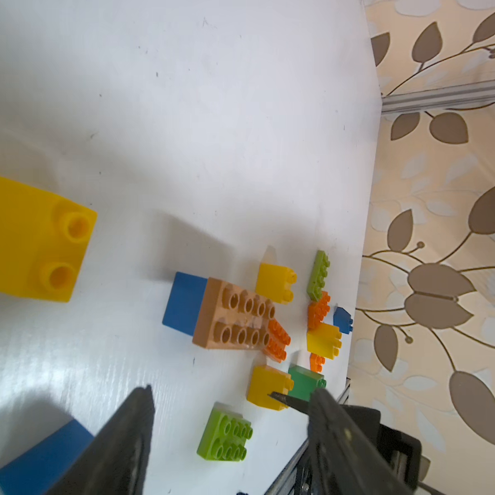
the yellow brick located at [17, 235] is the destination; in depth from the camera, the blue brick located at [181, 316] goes closer
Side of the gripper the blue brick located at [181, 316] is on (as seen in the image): left
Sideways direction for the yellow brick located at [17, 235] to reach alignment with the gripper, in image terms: right.
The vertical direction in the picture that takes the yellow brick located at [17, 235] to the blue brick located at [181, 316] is down.
